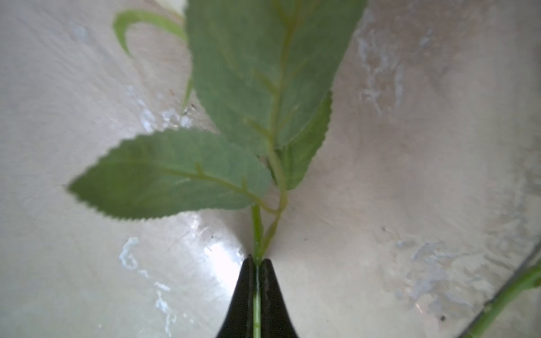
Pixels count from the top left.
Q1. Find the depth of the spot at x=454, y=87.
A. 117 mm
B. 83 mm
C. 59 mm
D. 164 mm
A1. B. 83 mm

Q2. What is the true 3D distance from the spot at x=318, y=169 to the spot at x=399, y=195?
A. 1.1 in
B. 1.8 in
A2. B. 1.8 in

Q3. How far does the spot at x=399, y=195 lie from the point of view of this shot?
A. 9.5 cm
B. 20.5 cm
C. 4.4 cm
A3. A. 9.5 cm

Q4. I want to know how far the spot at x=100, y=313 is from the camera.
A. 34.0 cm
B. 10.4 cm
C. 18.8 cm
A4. B. 10.4 cm

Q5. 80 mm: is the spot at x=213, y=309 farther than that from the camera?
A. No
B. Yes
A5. B. Yes

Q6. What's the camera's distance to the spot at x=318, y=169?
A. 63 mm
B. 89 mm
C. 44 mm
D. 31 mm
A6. B. 89 mm

